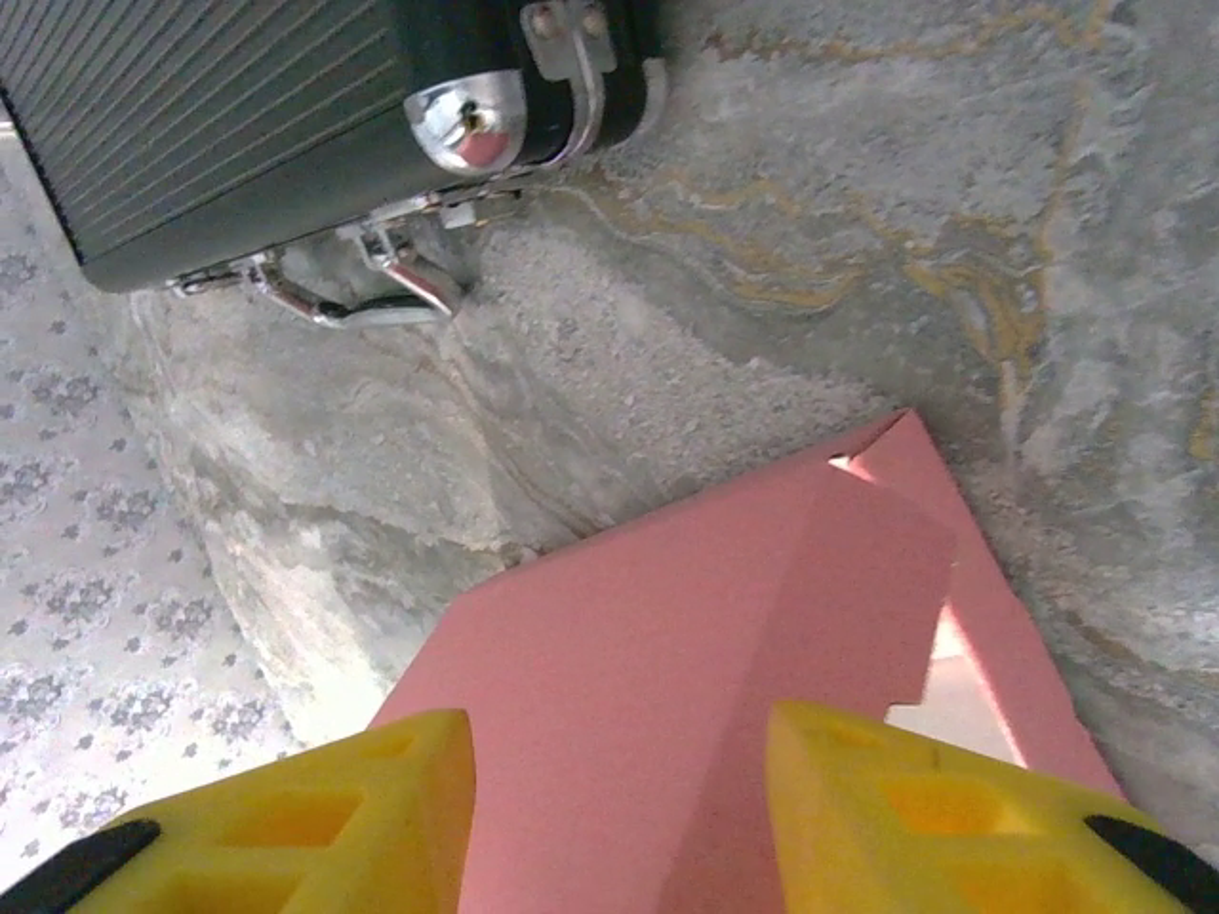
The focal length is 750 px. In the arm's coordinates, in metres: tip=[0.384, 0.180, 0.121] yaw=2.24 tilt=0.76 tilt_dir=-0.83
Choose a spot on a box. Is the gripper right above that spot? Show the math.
Box: pixel (231, 115)
Where the gripper would land: (828, 557)
Offset right in the picture ~ -0.161 m
Offset up in the picture ~ 0.066 m
Picture right, in the arm's axes = (cos(yaw), sin(yaw)) = (cos(2.24), sin(2.24)) = (-0.620, 0.784)
Picture up, in the arm's axes = (-sin(yaw), cos(yaw)) = (-0.784, -0.620)
Move = offset right * picture right + offset up * picture up = -0.161 * (-0.620, 0.784) + 0.066 * (-0.784, -0.620) = (0.048, -0.167) m
Target = tip + move = (0.384, 0.180) + (0.048, -0.167) = (0.432, 0.013) m
Distance to move = sqrt(0.048**2 + (-0.167)**2) = 0.174 m
Lined up (within 0.02 m)? 0.174 >= 0.02, so no
